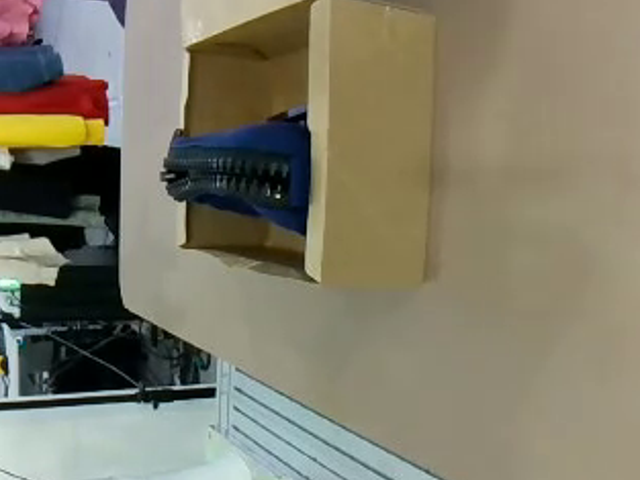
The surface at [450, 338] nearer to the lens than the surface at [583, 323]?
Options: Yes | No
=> No
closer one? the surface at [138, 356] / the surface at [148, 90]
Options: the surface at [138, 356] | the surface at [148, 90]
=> the surface at [148, 90]
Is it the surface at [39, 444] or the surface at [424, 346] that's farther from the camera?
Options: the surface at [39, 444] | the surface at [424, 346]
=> the surface at [39, 444]
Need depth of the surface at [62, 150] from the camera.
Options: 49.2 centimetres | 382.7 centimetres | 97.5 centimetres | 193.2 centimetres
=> 193.2 centimetres
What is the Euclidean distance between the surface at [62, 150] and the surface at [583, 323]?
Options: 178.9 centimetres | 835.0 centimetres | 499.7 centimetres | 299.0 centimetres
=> 178.9 centimetres
